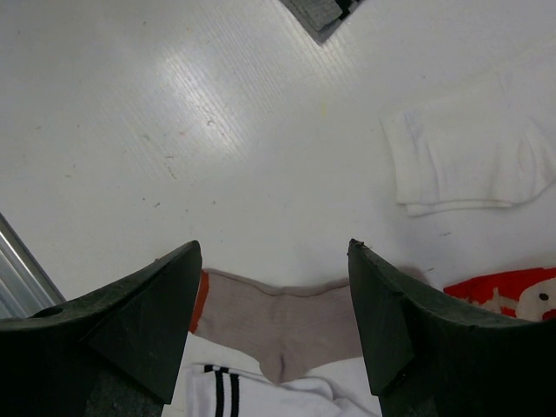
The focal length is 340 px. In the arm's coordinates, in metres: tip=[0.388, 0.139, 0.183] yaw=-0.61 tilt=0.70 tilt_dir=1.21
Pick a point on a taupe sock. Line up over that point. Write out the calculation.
Taupe sock: at (296, 329)
Where the gripper would land: (318, 189)
Gap right in the picture ≈ -0.018 m
Gap up in the picture ≈ -0.140 m
Picture right, in the arm's axes = (cos(yaw), sin(yaw)) = (cos(-0.61), sin(-0.61)) = (0.820, -0.573)
Picture up, in the arm's axes = (-sin(yaw), cos(yaw)) = (0.573, 0.820)
Move = gap right × picture right + gap up × picture up = -0.018 × (0.820, -0.573) + (-0.140) × (0.573, 0.820) = (-0.095, -0.104) m
Goal = tip + move = (0.388, 0.139) + (-0.095, -0.104) = (0.293, 0.035) m
Distance to move = √((-0.095)² + (-0.104)²) = 0.141 m
Lined up before moving (within 0.02 m)? 0.141 ≥ 0.02, so no
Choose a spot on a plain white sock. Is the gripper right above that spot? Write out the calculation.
Plain white sock: at (473, 147)
Where the gripper would land: (318, 189)
Gap right in the picture ≈ 0.124 m
Gap up in the picture ≈ 0.039 m
Picture right, in the arm's axes = (cos(yaw), sin(yaw)) = (cos(-0.61), sin(-0.61)) = (0.820, -0.573)
Picture up, in the arm's axes = (-sin(yaw), cos(yaw)) = (0.573, 0.820)
Move = gap right × picture right + gap up × picture up = 0.124 × (0.820, -0.573) + 0.039 × (0.573, 0.820) = (0.124, -0.039) m
Goal = tip + move = (0.388, 0.139) + (0.124, -0.039) = (0.512, 0.100) m
Distance to move = √(0.124² + (-0.039)²) = 0.130 m
Lined up (within 0.02 m)? 0.130 ≥ 0.02, so no
